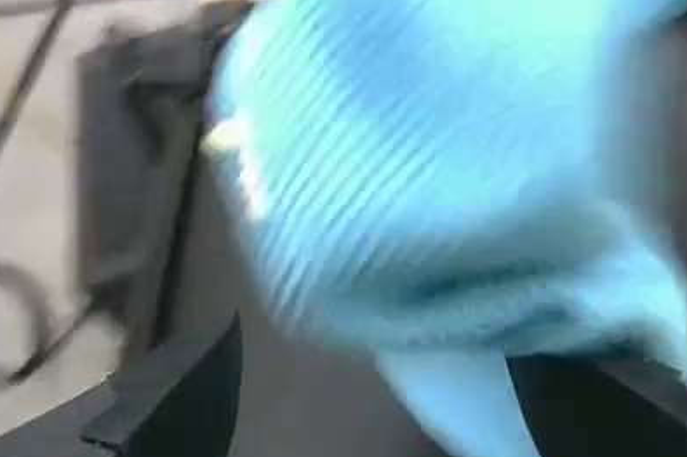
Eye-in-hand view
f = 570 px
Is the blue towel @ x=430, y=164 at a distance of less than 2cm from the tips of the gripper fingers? No
